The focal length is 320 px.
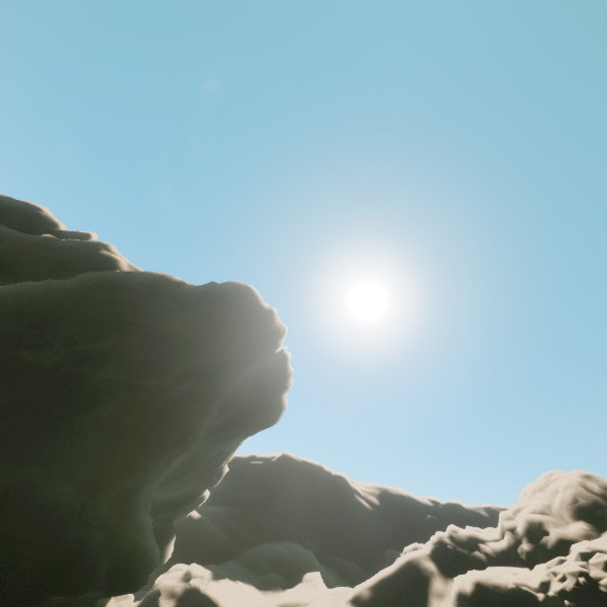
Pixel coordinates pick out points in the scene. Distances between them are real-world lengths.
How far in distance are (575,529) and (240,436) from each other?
83.8 feet

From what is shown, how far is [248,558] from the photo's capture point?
112 ft

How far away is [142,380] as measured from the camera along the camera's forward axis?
1607 centimetres

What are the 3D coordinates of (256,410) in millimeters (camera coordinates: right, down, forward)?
(-3510, 7945, 23602)

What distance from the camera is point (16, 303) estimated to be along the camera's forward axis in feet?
48.8

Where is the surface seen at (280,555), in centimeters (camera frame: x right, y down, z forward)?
(-251, 2707, 3410)

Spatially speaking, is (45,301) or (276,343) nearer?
(45,301)

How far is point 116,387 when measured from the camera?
15.4m

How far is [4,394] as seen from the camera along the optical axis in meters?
13.3

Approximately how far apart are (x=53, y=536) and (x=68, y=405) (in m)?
5.29

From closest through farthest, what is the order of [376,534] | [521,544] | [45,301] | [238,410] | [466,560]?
[45,301] < [238,410] < [521,544] < [466,560] < [376,534]

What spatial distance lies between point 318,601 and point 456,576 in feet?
36.9

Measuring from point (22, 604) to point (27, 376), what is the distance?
8159mm

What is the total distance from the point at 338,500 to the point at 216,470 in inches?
1103

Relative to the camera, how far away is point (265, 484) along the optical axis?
46839 mm

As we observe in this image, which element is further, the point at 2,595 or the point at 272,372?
the point at 272,372

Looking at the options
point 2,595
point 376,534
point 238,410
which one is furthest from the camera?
point 376,534

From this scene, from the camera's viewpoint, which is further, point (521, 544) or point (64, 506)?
point (521, 544)

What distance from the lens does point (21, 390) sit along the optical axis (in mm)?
13575

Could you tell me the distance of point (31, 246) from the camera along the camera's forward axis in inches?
924

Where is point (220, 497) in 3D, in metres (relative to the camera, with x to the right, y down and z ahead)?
(-12.34, 28.95, 47.49)

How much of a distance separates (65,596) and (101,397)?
285 inches

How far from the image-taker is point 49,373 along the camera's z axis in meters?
14.4
